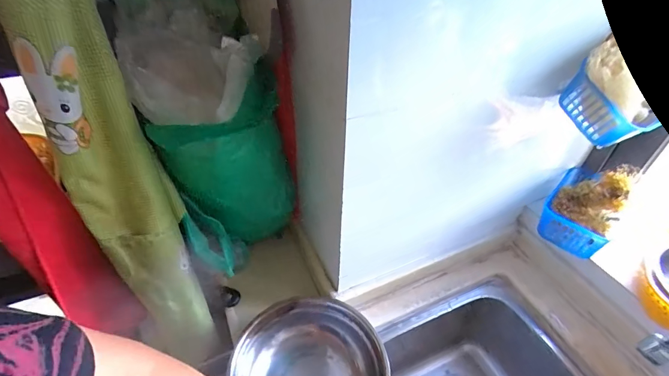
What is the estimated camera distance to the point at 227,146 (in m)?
0.445

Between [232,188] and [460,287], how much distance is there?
46.7 centimetres

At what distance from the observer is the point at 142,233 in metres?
0.469

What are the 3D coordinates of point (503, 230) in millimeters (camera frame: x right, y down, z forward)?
(336, 85, 699)

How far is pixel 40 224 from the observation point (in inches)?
17.45

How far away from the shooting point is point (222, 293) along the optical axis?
2.031 ft

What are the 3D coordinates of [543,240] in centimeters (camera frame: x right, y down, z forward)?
(39.5, 9.9, 66.5)

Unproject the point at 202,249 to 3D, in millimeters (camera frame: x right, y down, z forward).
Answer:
(-204, 96, 543)

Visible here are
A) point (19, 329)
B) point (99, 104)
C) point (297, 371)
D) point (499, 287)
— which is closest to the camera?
point (19, 329)

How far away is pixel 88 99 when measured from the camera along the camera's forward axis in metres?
0.393

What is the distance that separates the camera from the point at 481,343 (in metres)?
0.765

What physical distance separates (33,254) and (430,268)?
62.7 centimetres

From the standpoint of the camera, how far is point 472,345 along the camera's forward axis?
0.768 meters

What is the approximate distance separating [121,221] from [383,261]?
0.405 metres

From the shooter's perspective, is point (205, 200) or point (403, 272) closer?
point (205, 200)

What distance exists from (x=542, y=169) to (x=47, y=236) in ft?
2.677

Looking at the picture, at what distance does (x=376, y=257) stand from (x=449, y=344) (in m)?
0.327

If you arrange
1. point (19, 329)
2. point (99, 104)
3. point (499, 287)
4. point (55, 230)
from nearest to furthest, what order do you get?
1. point (19, 329)
2. point (99, 104)
3. point (55, 230)
4. point (499, 287)

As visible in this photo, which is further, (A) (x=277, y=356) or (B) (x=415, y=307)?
(B) (x=415, y=307)

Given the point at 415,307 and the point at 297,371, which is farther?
the point at 415,307

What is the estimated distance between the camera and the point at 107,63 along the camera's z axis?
1.255 ft

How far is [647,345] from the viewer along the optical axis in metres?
0.350

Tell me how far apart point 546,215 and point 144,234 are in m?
0.657
